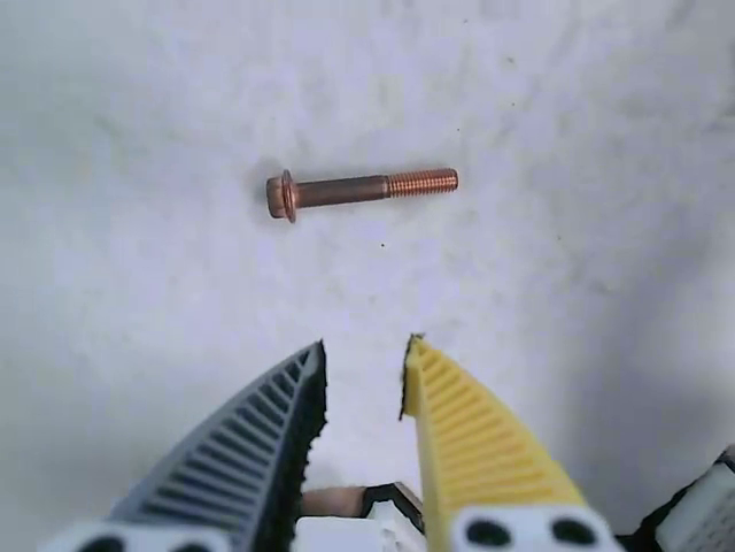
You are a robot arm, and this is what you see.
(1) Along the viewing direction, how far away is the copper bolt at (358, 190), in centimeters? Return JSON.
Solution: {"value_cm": 21.6}
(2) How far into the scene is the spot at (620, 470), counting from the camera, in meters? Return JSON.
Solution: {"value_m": 0.262}
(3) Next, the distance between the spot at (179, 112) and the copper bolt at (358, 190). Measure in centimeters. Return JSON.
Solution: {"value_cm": 8.3}
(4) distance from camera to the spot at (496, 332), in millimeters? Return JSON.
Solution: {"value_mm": 243}
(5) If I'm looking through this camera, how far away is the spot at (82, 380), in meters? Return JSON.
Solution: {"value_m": 0.256}
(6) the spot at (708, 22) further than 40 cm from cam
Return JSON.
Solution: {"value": false}
